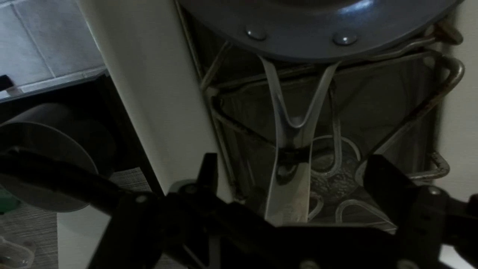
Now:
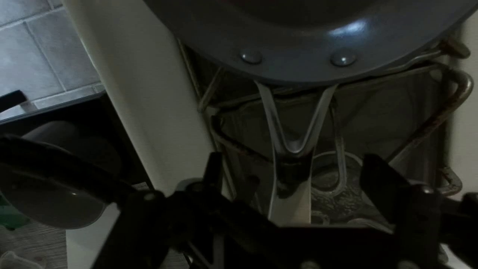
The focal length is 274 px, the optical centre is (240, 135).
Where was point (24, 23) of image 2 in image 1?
[11, 5]
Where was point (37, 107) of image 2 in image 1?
[24, 92]
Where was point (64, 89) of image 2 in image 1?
[53, 75]
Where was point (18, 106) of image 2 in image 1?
[4, 91]
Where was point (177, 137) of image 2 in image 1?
[177, 117]
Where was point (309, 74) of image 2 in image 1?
[312, 52]
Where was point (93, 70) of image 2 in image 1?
[83, 56]
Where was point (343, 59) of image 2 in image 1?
[345, 38]
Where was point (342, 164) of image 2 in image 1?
[338, 146]
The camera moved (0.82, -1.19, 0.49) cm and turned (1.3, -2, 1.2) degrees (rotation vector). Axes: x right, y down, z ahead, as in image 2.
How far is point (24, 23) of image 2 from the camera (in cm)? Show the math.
Match in image 1: (11, 5)
Lens distortion: small
Corrected for the turn = (11, 5) rotated by (-1.3, 2, -1.2) degrees = (26, 21)
Disparity in x = 26 − 24 = 2 px, too small to triangulate
Estimated depth ≈ 107.1 cm
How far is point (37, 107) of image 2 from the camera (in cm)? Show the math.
Match in image 1: (24, 92)
Lens distortion: small
Corrected for the turn = (24, 92) rotated by (-1.3, 2, -1.2) degrees = (39, 104)
Disparity in y = 104 − 107 = -3 px, too small to triangulate
Estimated depth ≈ 128.1 cm
